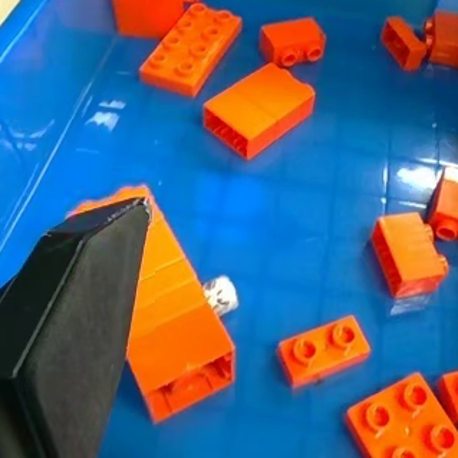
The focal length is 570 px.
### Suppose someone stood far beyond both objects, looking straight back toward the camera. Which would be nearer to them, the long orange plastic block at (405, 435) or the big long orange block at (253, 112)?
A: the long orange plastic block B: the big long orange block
B

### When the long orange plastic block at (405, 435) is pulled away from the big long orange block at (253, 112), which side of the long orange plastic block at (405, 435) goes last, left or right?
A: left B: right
A

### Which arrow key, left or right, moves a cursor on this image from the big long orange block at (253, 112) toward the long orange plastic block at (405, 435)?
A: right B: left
A

